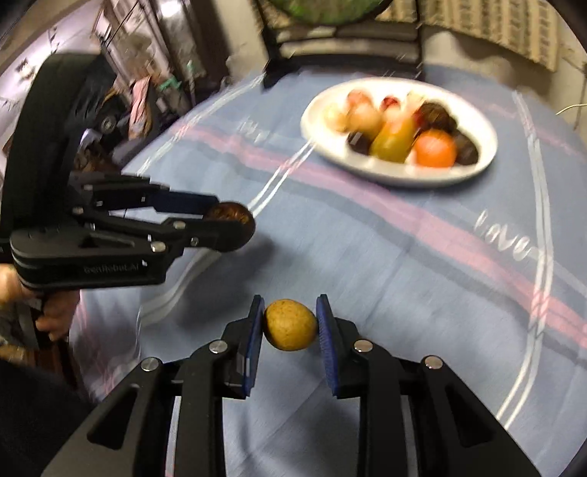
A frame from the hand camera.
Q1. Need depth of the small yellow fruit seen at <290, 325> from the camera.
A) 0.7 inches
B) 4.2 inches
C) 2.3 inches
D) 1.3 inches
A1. B)

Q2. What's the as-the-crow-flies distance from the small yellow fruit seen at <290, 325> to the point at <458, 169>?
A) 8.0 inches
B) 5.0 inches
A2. A)

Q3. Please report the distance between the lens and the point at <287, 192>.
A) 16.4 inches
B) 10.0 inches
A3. B)

